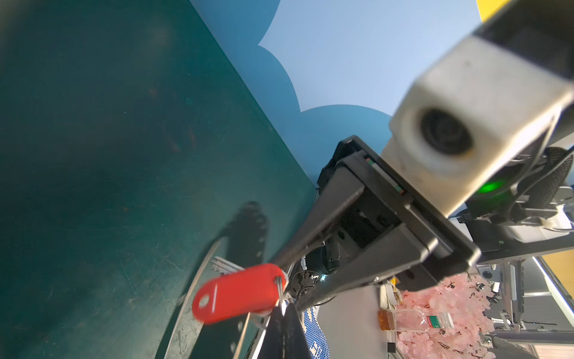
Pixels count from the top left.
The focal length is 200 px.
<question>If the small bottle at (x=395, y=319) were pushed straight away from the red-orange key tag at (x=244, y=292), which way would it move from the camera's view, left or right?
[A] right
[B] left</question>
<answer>A</answer>
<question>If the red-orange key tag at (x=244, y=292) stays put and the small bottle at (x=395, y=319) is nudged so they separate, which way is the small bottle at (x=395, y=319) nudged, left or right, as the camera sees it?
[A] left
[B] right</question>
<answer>B</answer>
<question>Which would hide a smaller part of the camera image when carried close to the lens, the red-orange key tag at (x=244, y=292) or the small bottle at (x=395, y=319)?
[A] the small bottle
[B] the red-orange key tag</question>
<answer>B</answer>
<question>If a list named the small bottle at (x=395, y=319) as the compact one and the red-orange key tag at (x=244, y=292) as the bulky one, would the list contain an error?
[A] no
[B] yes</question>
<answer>B</answer>
